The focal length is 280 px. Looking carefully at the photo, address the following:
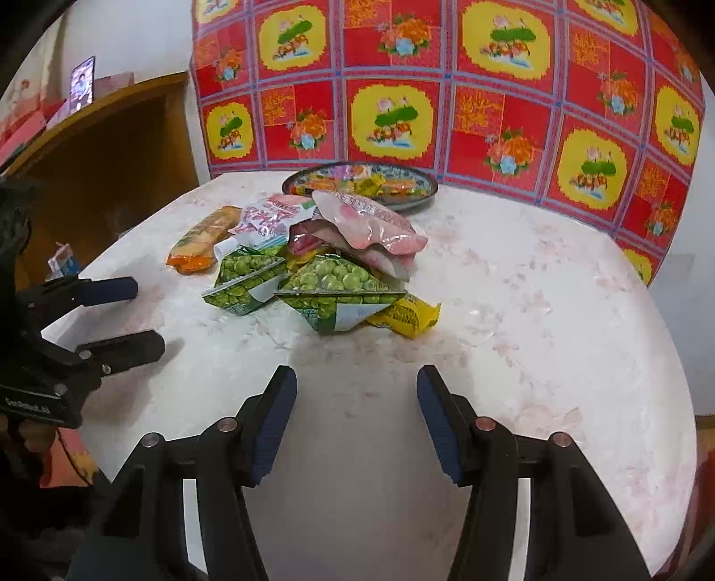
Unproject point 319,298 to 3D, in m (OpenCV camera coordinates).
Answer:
(-0.017, -0.001, 0.120)

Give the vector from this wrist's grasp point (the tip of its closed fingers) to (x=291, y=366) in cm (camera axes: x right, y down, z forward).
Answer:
(-3.5, -0.3, 0.4)

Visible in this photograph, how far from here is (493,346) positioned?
14.0 cm

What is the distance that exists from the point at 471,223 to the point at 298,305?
0.206 m

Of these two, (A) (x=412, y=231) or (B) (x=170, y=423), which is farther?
(A) (x=412, y=231)

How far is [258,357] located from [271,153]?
0.391 m

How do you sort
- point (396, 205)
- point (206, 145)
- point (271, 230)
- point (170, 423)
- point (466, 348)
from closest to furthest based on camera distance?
point (170, 423), point (466, 348), point (271, 230), point (396, 205), point (206, 145)

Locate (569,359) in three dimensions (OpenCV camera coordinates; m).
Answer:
(0.126, 0.036, 0.127)

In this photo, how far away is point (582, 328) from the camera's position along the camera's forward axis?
14.3 cm

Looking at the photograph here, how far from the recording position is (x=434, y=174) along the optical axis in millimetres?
343

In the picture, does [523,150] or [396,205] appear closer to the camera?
[396,205]

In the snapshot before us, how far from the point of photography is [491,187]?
323 millimetres

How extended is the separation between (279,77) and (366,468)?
18.44 inches

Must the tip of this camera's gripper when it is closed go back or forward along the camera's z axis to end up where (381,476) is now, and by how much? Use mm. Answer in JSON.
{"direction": "back", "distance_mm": 36}

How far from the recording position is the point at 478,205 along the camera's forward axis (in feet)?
0.937

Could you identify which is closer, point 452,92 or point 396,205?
point 396,205

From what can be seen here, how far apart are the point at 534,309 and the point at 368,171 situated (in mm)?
247

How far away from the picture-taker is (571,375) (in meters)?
0.119

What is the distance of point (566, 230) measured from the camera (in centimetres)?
24.4

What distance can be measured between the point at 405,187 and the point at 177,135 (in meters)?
0.479

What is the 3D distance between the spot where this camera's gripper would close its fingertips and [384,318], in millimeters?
33

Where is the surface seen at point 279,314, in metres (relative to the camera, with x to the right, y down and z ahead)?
(-0.048, 0.009, 0.160)

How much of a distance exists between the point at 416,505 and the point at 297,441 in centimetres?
5.6

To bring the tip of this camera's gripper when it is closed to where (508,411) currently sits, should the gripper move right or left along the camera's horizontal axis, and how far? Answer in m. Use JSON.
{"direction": "right", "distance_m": 0.071}

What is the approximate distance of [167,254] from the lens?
0.220m

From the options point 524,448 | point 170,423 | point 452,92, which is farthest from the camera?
point 452,92

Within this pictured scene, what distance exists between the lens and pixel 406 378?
0.128 meters
